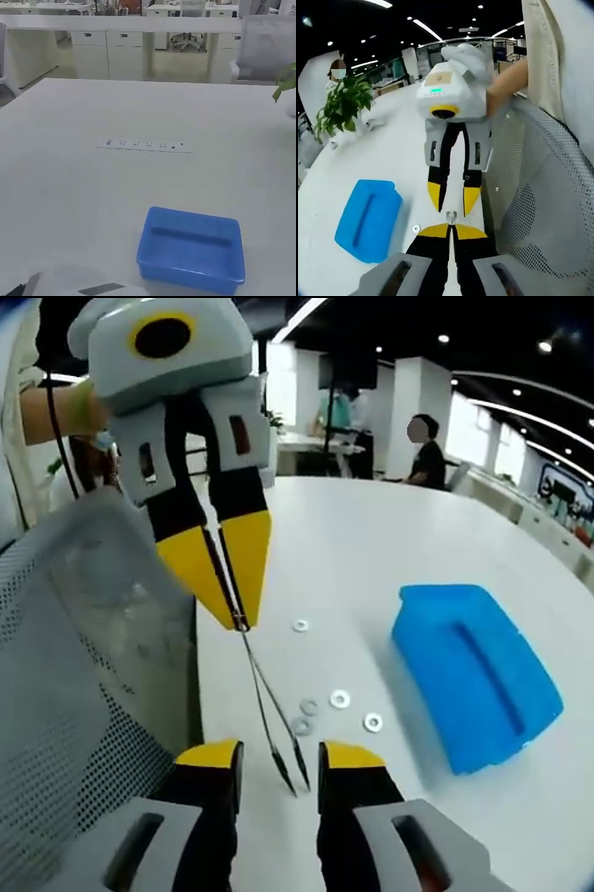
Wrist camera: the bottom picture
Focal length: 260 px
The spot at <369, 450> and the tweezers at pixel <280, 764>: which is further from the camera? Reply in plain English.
The farther one is the spot at <369, 450>.

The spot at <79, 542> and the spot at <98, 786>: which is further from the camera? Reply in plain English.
The farther one is the spot at <79, 542>.

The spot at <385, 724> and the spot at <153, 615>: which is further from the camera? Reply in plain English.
The farther one is the spot at <153, 615>.

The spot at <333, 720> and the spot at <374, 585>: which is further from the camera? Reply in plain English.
The farther one is the spot at <374, 585>.

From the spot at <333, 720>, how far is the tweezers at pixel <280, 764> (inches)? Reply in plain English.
2.0 inches

